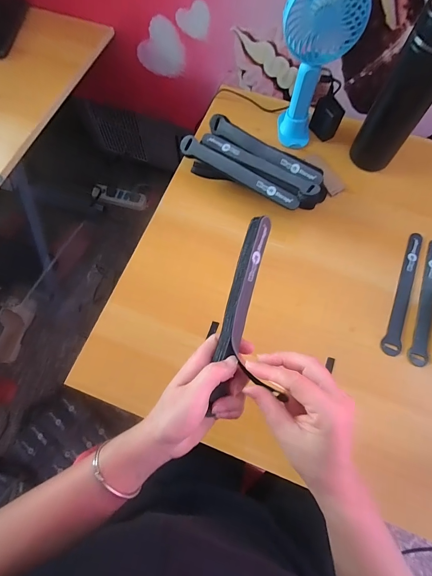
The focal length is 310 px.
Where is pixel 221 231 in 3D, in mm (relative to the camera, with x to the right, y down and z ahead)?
(9, -91, 498)

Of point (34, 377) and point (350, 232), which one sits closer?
point (350, 232)

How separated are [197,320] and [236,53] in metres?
0.541

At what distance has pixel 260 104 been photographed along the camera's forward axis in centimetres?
61.3

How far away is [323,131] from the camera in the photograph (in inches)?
22.02

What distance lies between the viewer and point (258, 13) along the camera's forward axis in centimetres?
56.8

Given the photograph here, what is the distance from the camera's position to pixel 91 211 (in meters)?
1.002

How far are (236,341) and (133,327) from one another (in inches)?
8.03

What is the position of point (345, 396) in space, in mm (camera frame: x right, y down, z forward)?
(109, 92, 257)

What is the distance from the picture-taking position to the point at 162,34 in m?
0.648

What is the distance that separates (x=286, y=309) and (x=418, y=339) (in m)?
0.183

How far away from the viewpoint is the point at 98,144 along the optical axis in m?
1.091

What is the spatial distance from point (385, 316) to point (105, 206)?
891 millimetres

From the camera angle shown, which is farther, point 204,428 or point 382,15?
point 382,15

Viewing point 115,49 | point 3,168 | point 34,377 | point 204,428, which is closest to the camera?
point 204,428

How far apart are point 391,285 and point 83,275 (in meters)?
0.867

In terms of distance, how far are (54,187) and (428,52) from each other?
105.2cm

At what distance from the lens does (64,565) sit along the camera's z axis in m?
0.182

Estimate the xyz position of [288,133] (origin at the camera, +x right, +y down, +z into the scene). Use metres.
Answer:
(0.129, -0.277, 0.563)

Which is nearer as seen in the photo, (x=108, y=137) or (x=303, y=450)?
(x=303, y=450)

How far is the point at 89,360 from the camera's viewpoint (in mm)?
414

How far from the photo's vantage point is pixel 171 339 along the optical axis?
0.449 meters

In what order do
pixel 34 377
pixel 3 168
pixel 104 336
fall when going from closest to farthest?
1. pixel 104 336
2. pixel 3 168
3. pixel 34 377
